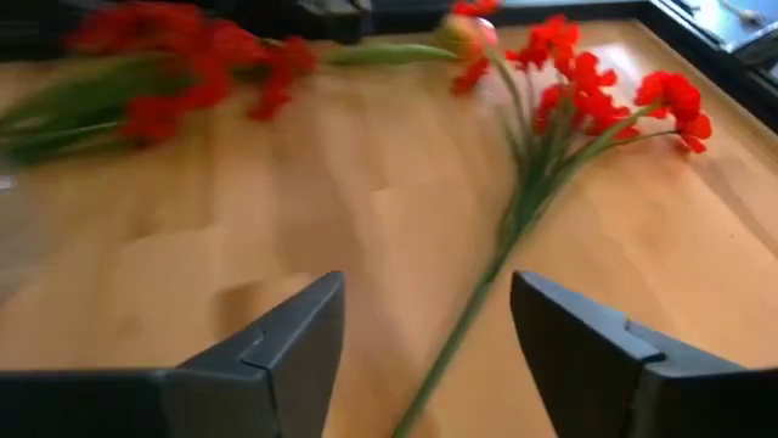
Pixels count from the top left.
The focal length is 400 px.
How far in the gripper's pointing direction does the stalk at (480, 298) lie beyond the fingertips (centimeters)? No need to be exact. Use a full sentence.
The along-axis distance from the fingertips to the stalk at (480, 298) works out to 8 centimeters.
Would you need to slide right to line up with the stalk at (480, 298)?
yes
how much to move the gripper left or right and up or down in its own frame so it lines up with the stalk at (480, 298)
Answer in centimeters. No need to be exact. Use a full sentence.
To line the gripper up with the stalk at (480, 298) in its own frame, it should move 3 centimeters to the right and 5 centimeters down.
